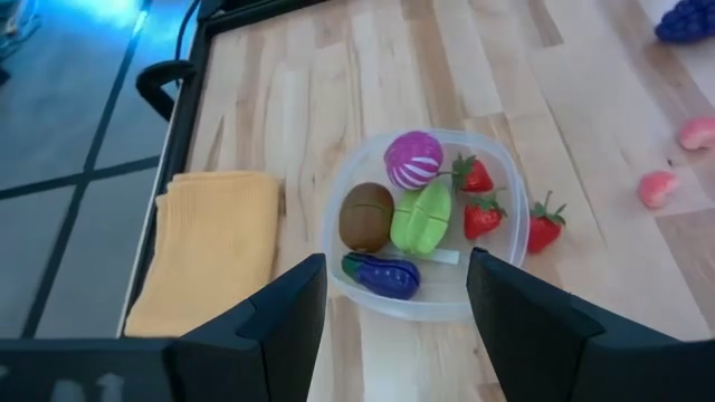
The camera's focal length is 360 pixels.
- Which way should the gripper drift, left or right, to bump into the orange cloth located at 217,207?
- Left
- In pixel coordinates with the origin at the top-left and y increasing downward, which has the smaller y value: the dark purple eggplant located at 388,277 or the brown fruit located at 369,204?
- The brown fruit
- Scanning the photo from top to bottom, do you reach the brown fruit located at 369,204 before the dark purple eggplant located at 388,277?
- Yes
